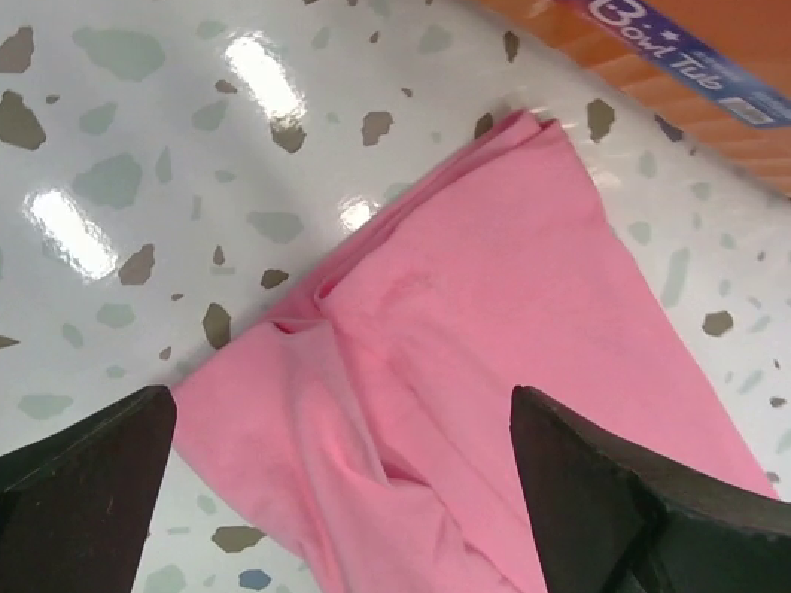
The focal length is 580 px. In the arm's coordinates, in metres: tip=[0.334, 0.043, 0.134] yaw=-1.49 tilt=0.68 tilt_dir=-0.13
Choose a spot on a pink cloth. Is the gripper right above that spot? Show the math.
Pink cloth: at (347, 425)
Where the gripper would land: (305, 311)
Offset right in the picture ~ 0.019 m
Offset up in the picture ~ -0.058 m
Picture right, in the arm's axes = (cos(yaw), sin(yaw)) = (cos(-1.49), sin(-1.49)) = (0.081, -0.997)
Picture up, in the arm's axes = (-sin(yaw), cos(yaw)) = (0.997, 0.081)
Move = offset right * picture right + offset up * picture up = 0.019 * (0.081, -0.997) + (-0.058) * (0.997, 0.081) = (-0.056, -0.024) m
Target = tip + move = (0.334, 0.043) + (-0.056, -0.024) = (0.278, 0.019) m
Length of the move = sqrt((-0.056)**2 + (-0.024)**2) = 0.061 m
Lined up (within 0.02 m)? 0.061 >= 0.02, so no
